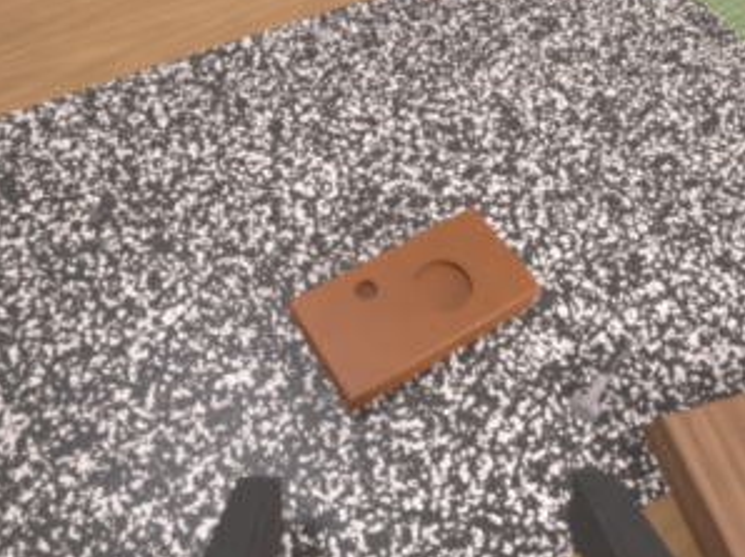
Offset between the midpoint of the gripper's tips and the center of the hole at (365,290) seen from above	7cm
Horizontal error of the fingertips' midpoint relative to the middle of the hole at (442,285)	7cm
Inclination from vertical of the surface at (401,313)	90°
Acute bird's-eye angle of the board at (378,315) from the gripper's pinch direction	32°
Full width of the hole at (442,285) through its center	2cm
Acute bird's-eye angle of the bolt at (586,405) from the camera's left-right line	52°
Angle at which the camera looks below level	60°
